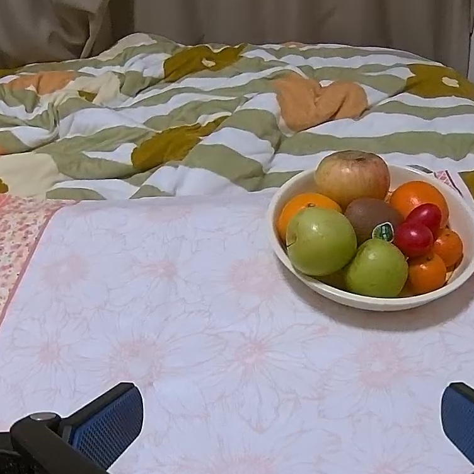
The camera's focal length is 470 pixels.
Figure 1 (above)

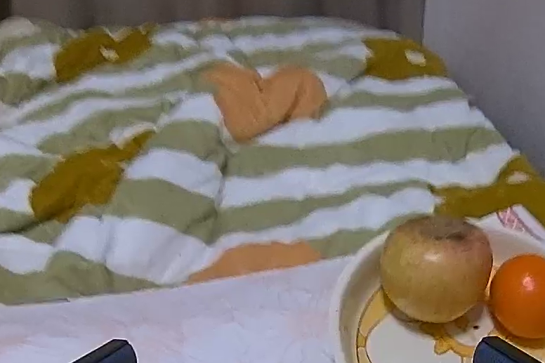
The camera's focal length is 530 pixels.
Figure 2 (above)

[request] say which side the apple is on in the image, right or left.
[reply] right
